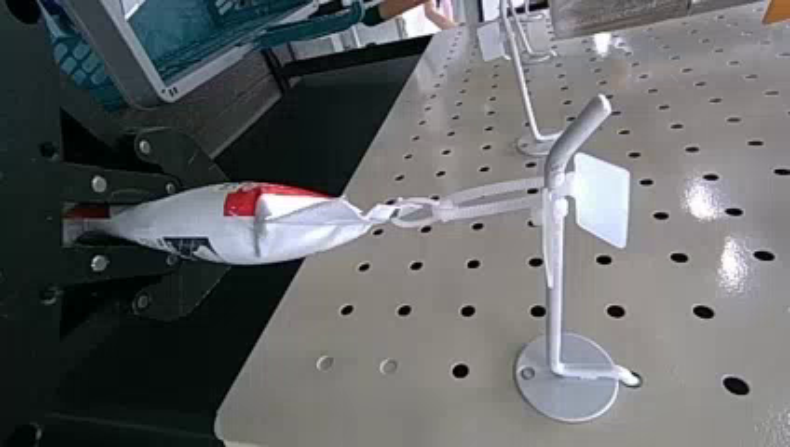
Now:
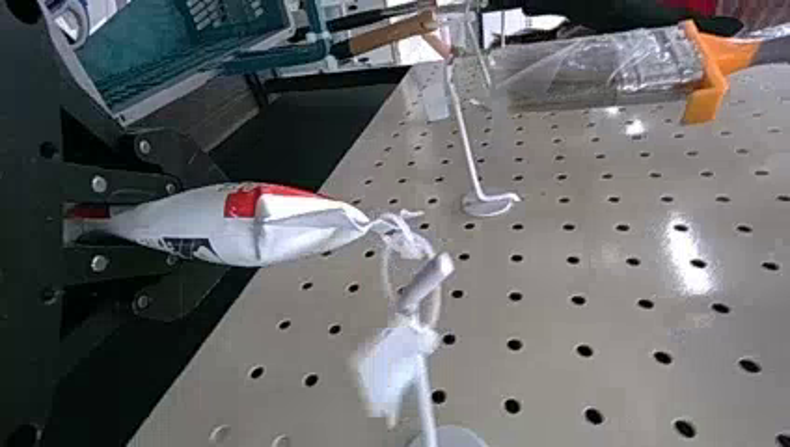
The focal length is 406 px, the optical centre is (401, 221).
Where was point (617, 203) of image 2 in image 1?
[682, 129]
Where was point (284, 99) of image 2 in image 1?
[306, 81]
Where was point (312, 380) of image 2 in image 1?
[402, 312]
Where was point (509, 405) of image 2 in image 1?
[612, 311]
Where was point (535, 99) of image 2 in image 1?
[602, 17]
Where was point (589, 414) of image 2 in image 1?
[699, 310]
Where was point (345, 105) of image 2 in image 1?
[369, 80]
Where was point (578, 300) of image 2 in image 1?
[660, 216]
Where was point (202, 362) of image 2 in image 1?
[287, 305]
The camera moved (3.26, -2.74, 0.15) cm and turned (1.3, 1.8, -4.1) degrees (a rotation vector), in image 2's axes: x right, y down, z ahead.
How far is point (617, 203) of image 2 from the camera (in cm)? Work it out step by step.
In image 1: (682, 129)
Lens distortion: small
Without the rotation = (682, 129) rotated by (-1.3, -1.8, 4.1) degrees = (668, 160)
Shift in x = 668 - 617 = 51 px
Pixels from centre = 668 - 401 = 267 px
Depth = (focal length × move right - pixels from centre × move ahead) / shift = (406 × 3.26 - 267 × 0.15) / 51 = (1323.56 - 40.05) / 51 = 1283.51 / 51 = 25.2 cm
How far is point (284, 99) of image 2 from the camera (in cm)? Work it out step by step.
In image 1: (306, 81)
Lens distortion: small
Without the rotation = (306, 81) rotated by (-1.3, -1.8, 4.1) degrees = (303, 83)
Shift in x = 303 - 284 = 19 px
Pixels from centre = 303 - 401 = -98 px
Depth = (focal length × move right - pixels from centre × move ahead) / shift = (406 × 3.26 - (-98) × 0.15) / 19 = (1323.56 - (-14.7)) / 19 = 1338.26 / 19 = 70.4 cm
